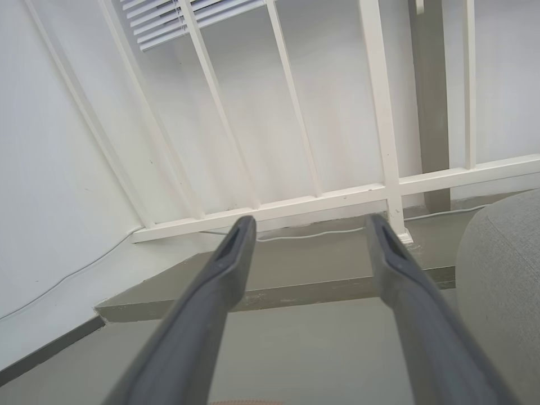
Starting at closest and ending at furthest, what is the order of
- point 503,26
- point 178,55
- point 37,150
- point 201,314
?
point 201,314 < point 503,26 < point 37,150 < point 178,55

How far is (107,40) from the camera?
82.2cm

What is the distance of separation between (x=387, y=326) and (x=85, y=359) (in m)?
0.88

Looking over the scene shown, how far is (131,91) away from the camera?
0.88 meters

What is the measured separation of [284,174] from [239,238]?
93.7 cm

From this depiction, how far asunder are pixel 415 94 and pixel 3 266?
1.31 m

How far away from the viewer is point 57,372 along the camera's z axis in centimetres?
84.8

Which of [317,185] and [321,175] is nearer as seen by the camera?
[317,185]

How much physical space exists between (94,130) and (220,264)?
2.983ft

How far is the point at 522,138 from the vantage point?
0.73 m

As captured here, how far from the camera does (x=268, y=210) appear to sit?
2.633 feet

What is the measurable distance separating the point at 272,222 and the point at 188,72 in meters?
0.59

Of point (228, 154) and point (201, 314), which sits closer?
point (201, 314)

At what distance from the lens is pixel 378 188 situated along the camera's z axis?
0.71 m

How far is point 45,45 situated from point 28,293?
2.304 feet

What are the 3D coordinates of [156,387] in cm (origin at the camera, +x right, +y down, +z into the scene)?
(-2.2, 3.5, 5.4)

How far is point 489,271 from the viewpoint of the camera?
0.34 metres

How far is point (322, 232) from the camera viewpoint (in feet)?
3.08

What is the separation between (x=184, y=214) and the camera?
1035 millimetres

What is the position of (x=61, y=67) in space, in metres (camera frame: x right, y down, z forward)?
(-0.551, -0.359, 0.767)

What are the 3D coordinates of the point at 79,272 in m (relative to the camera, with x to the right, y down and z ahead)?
(-0.595, 0.220, 0.916)

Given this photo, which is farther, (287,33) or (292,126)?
(292,126)

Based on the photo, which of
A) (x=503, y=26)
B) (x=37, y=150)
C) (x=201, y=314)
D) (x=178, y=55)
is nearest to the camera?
(x=201, y=314)
